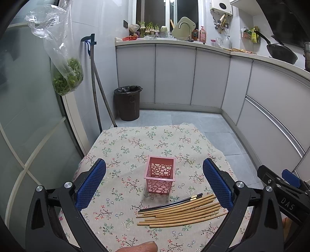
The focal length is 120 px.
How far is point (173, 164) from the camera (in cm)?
31.1
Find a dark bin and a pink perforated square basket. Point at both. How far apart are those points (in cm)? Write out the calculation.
Dark bin: pixel (129, 103), depth ≈ 107.1 cm
Pink perforated square basket: pixel (160, 174), depth ≈ 37.5 cm
Offset in the image plane ≈ 45.5 cm
Depth offset = 107.1 - 37.5 = 69.6 cm
Straight-line distance = sqrt(offset in the image plane^2 + depth offset^2) = sqrt(45.5^2 + 69.6^2) = 83.2 cm
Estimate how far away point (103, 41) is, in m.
0.723
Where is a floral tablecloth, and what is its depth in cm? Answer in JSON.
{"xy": [136, 143], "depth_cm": 51.5}
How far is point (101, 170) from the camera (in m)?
0.098
